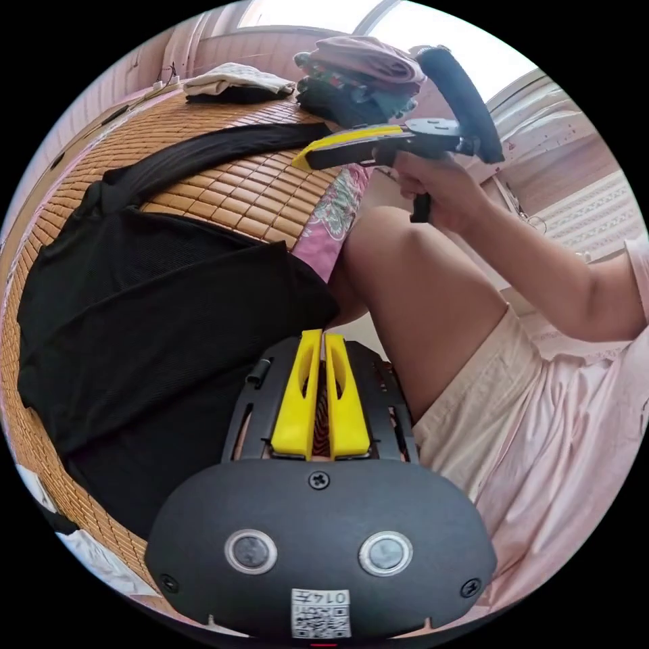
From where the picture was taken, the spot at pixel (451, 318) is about 18.6 centimeters away.
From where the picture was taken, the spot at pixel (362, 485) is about 4.4 centimeters away.
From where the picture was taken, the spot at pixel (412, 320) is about 21.8 centimeters away.
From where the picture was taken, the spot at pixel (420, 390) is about 21.0 centimeters away.
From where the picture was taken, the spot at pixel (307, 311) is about 24.4 centimeters away.
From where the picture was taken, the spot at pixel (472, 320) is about 17.3 centimeters away.
